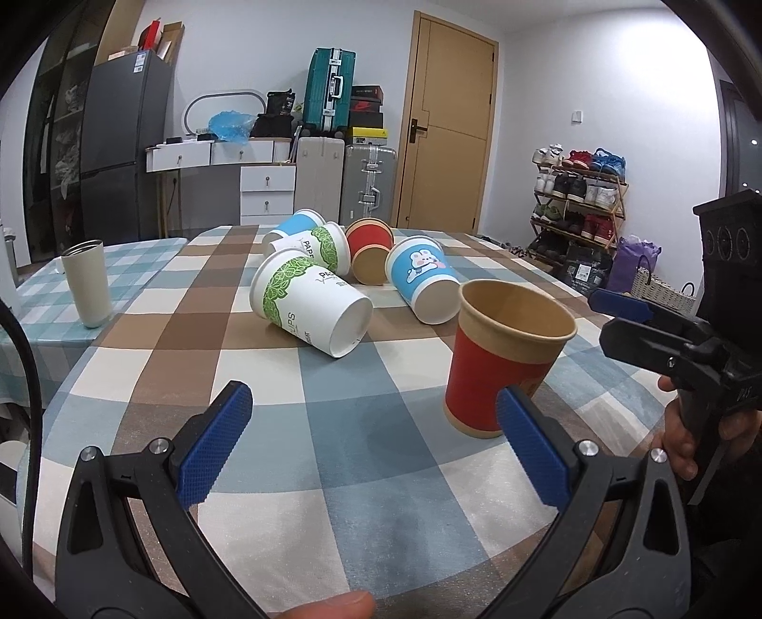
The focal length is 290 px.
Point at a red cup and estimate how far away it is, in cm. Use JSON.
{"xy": [369, 253], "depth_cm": 36.1}
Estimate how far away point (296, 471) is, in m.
0.138
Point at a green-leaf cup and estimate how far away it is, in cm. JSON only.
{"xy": [310, 305], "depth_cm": 21.8}
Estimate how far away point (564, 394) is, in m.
0.206
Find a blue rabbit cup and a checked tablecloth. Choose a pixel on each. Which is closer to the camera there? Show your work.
Blue rabbit cup: pixel (424, 281), depth ≈ 28.8 cm
Checked tablecloth: pixel (334, 429), depth ≈ 17.1 cm
Depths: 17.1 < 28.8
Answer: checked tablecloth
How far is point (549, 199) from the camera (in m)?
1.800
